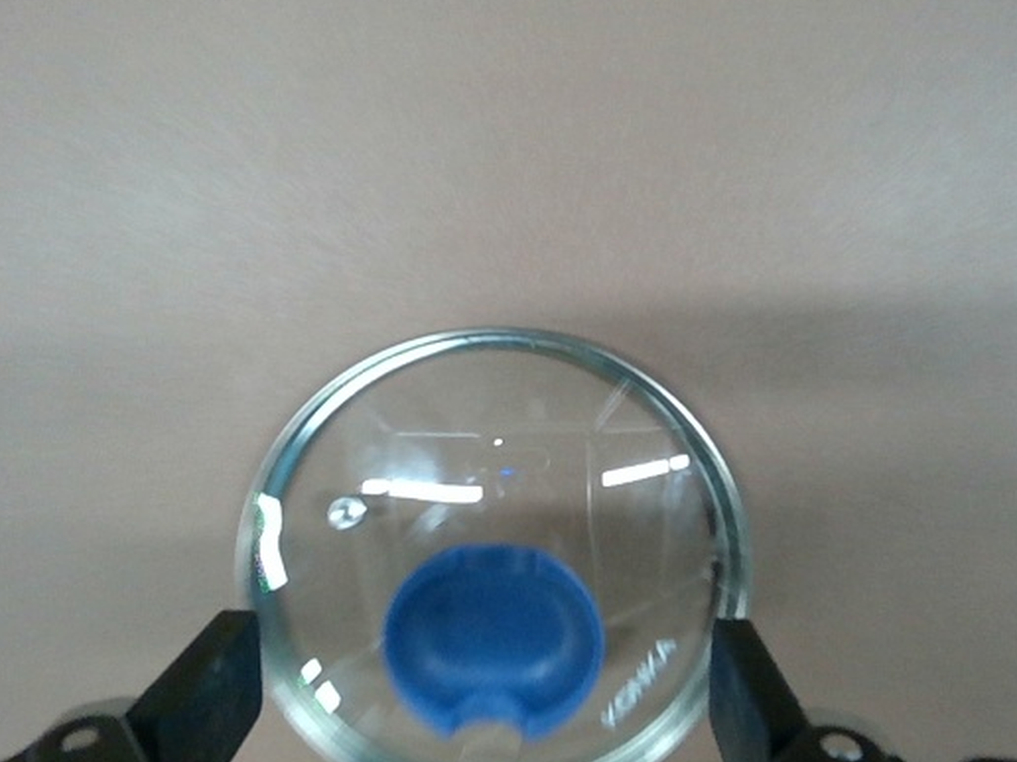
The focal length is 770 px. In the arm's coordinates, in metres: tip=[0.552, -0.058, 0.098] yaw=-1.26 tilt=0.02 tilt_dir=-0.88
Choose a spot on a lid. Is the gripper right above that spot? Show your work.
Lid: at (495, 530)
Going straight down, the gripper lands at: (493, 589)
Gap right in the image ≈ -0.001 m
Gap up in the image ≈ 0.000 m
Image right, in the arm's axes = (cos(yaw), sin(yaw)) = (cos(-1.26), sin(-1.26)) = (0.306, -0.952)
Image up, in the arm's axes = (-sin(yaw), cos(yaw)) = (0.952, 0.306)
Move = gap right * image right + gap up * image up = -0.001 * (0.306, -0.952) + 0.000 * (0.952, 0.306) = (0.000, 0.001) m
New position = tip + move = (0.552, -0.058) + (0.000, 0.001) = (0.552, -0.057) m
Length of the move = sqrt(0.000^2 + 0.001^2) = 0.001 m
Lined up (within 0.02 m)? 0.001 < 0.02, so yes
